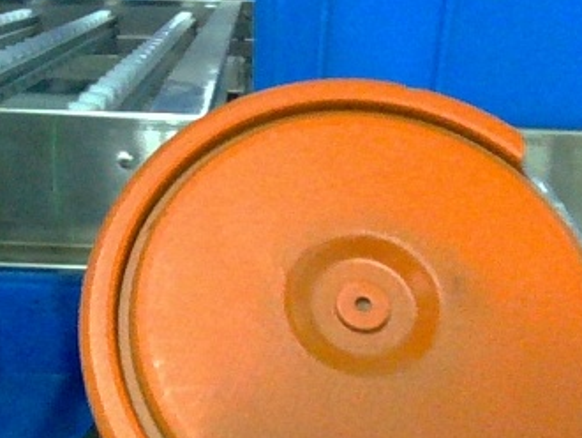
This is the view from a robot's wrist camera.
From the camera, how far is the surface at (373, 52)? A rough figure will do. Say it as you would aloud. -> Three hundred ninety millimetres
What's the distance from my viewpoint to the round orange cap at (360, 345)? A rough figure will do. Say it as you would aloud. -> Sixty-five millimetres
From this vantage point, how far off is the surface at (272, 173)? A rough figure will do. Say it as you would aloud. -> Sixty-six millimetres
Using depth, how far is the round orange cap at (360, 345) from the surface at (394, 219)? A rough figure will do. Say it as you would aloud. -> Twelve millimetres
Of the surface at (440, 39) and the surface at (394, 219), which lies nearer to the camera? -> The surface at (394, 219)
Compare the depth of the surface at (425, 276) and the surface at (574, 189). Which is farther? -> The surface at (574, 189)
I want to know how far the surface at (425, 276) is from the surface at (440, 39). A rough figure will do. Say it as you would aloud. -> Three hundred forty-three millimetres
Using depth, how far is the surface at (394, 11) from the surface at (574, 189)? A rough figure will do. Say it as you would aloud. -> One hundred forty-one millimetres
